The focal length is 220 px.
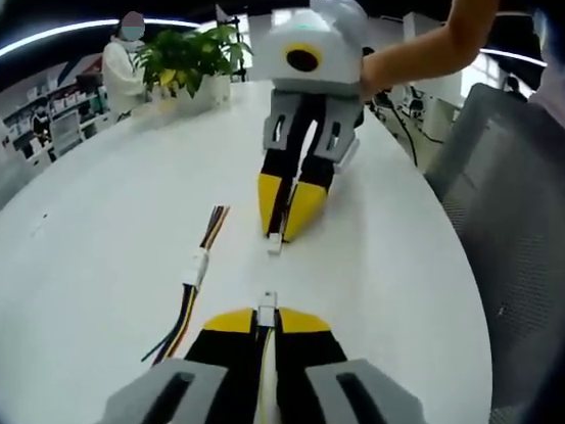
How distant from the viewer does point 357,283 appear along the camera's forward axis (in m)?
0.144

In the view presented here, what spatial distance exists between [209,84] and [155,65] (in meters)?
0.195

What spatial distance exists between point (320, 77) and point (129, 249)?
0.228 metres

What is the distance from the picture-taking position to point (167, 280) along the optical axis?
0.146 metres

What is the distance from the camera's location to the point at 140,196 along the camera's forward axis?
241 millimetres

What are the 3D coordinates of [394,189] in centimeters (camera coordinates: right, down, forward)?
(13.8, -2.7, 23.9)

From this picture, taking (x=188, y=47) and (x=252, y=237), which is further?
(x=188, y=47)

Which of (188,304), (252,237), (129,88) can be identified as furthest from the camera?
(129,88)

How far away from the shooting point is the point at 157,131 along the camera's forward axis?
0.510 m

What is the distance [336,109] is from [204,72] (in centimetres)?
59.5

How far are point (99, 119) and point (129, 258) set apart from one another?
333.0 cm

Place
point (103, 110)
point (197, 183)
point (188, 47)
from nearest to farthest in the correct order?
point (197, 183) → point (188, 47) → point (103, 110)

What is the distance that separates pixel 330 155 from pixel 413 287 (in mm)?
122

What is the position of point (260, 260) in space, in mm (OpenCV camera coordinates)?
(-17, 37, 164)

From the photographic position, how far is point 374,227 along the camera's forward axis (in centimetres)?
18.9

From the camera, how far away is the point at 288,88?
0.554 ft

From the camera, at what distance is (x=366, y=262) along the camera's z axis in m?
0.159

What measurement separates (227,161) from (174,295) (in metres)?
0.218

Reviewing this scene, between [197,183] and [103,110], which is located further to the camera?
[103,110]

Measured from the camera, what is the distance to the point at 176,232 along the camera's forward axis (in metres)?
0.189

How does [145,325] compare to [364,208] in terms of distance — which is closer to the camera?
[145,325]

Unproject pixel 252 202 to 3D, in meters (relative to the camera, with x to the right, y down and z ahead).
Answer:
(-0.031, -0.010, 0.224)

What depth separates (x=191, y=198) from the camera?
23.3 cm
